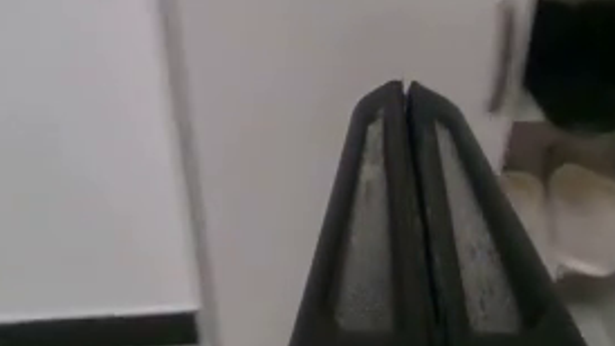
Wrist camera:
point (221,66) camera depth (centimeters) ... 53.1
point (459,16) camera depth (centimeters) ... 52.5
point (586,129) camera depth (centimeters) ... 66.1
point (326,68) camera depth (centimeters) ... 54.2
point (46,82) camera depth (centimeters) ... 88.3
point (423,70) camera depth (centimeters) ... 55.1
estimated 3D distance, point (459,16) to point (259,315) (centimeters) ... 35.2
point (259,315) observed depth (centimeters) ... 71.8
